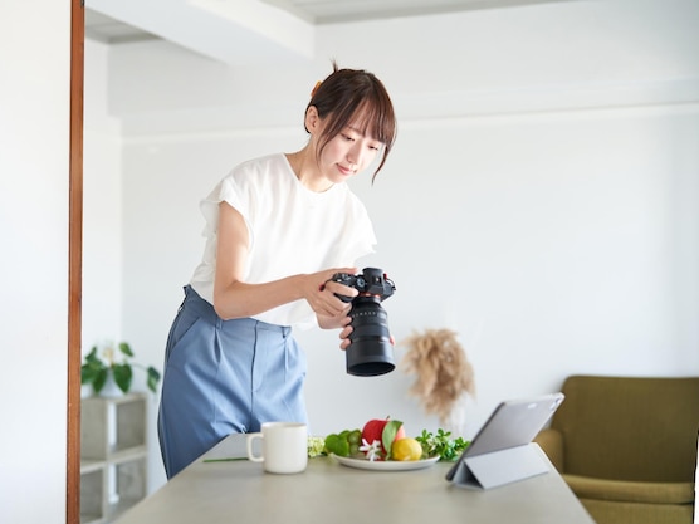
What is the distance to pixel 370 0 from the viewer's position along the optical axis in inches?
152

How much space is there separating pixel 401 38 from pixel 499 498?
10.0ft

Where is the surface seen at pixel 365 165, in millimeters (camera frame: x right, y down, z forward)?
(32, -195, 1764)

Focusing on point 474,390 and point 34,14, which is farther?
point 474,390

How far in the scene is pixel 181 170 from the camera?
4633mm

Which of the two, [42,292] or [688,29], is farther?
[688,29]

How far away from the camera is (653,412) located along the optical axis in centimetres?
379

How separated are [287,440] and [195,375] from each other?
42cm

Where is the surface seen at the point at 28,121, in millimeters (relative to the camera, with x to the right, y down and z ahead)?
(-809, -355, 2197)

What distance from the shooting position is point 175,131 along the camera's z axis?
4645mm

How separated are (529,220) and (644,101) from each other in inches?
29.2

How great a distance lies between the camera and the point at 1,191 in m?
2.12

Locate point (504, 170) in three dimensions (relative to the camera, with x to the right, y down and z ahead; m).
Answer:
(0.74, -0.44, 4.19)

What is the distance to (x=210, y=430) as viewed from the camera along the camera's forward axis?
5.76 feet

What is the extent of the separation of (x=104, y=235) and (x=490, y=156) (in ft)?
6.71

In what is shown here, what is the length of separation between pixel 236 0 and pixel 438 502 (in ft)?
8.83

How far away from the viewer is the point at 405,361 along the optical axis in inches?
157

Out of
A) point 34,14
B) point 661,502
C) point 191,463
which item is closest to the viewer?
point 191,463

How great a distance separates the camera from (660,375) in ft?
13.1

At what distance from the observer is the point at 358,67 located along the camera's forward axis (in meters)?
4.06

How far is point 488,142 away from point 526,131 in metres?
0.18

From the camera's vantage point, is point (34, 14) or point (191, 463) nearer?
point (191, 463)

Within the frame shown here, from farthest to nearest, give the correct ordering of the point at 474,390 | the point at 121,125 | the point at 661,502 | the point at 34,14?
1. the point at 121,125
2. the point at 474,390
3. the point at 661,502
4. the point at 34,14
